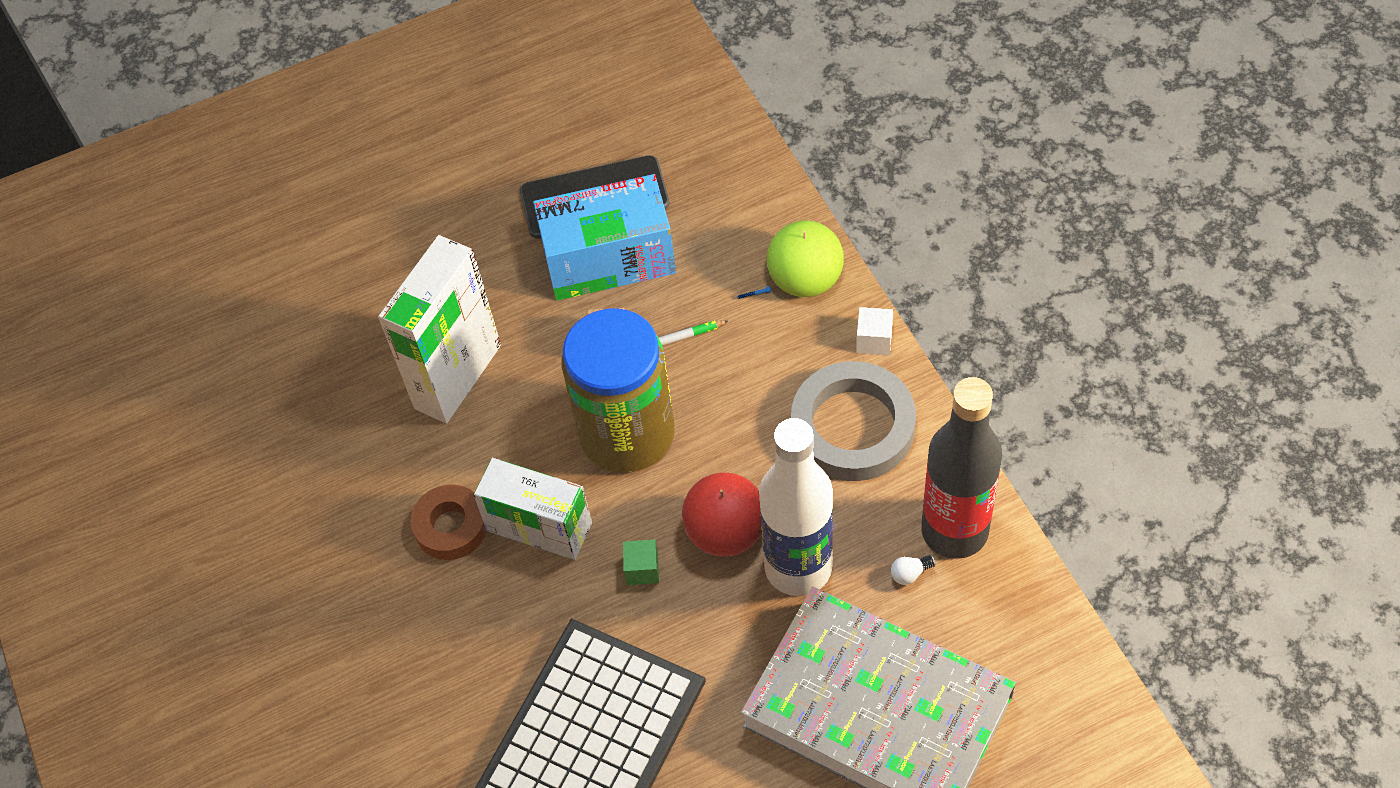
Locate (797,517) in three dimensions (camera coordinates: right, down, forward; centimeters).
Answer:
(7.8, 9.9, 141.8)

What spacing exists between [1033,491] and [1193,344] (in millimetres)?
345

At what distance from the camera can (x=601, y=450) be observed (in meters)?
1.582

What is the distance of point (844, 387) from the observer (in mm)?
1637

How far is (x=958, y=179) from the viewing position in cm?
274.5

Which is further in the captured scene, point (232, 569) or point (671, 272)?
point (671, 272)

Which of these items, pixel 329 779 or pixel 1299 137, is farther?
pixel 1299 137

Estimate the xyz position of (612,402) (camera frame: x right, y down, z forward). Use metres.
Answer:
(-0.075, 0.007, 1.503)

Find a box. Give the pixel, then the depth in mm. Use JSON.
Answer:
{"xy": [605, 237], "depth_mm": 1663}

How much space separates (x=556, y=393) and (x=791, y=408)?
0.226 metres

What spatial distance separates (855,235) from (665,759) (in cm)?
137.5

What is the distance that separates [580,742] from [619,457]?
0.263 metres

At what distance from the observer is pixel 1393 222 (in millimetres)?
2652

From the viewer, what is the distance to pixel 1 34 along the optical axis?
97.85 inches

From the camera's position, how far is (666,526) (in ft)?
5.198

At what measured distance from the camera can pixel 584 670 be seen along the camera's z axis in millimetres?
1499

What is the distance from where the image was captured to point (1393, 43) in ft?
9.289

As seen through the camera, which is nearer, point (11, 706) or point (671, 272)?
point (671, 272)
